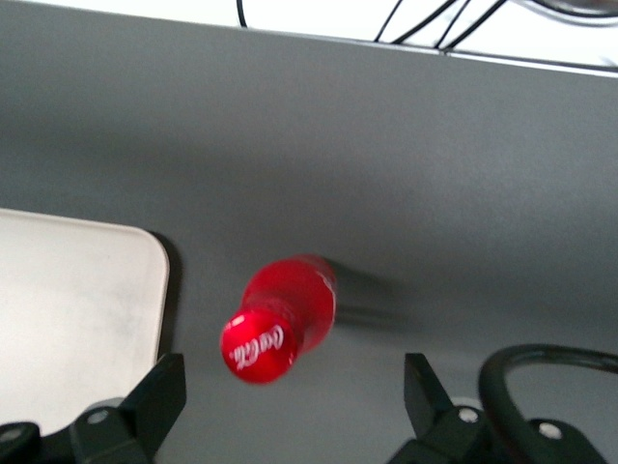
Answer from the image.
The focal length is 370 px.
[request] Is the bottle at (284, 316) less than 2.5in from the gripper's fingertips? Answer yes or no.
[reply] yes
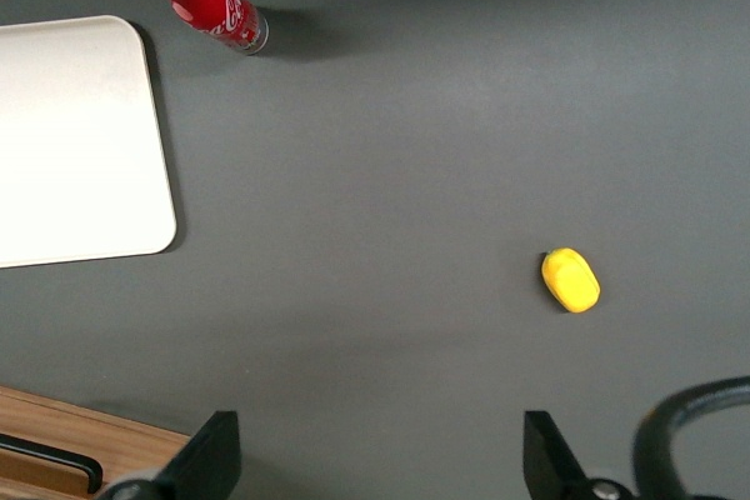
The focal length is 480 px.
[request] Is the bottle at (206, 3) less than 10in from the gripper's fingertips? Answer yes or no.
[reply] no
